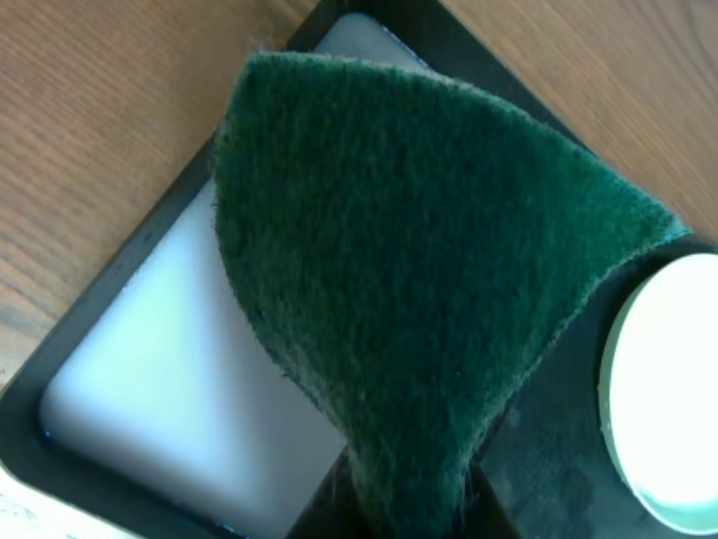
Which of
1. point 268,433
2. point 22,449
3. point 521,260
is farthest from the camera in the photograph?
point 268,433

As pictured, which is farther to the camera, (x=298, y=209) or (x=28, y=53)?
(x=28, y=53)

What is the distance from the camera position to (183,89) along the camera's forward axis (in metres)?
0.26

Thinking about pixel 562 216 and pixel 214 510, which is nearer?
pixel 562 216

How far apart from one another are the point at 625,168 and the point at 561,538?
245 millimetres

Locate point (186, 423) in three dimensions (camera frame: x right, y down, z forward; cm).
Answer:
(-7.6, 6.9, 24.4)

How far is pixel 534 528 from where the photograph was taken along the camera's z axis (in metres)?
0.30

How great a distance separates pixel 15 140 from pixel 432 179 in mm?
233

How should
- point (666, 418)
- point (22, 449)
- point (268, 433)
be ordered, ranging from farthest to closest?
point (666, 418), point (268, 433), point (22, 449)

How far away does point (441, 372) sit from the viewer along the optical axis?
60mm

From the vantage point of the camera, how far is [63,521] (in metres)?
0.23

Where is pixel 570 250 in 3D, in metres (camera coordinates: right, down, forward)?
(0.026, -0.002, 0.062)

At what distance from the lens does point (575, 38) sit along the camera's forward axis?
0.35 m

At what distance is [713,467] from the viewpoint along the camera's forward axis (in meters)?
0.35

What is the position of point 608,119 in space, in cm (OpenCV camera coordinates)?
(17.2, -10.3, 35.3)

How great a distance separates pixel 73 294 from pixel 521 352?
223mm

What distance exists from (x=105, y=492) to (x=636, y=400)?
305 mm

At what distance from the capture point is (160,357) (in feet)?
0.80

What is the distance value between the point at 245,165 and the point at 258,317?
0.02m

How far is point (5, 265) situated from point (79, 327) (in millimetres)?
42

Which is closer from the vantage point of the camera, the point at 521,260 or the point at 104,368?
the point at 521,260

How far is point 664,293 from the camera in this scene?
0.34m

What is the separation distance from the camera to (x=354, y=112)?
0.211ft
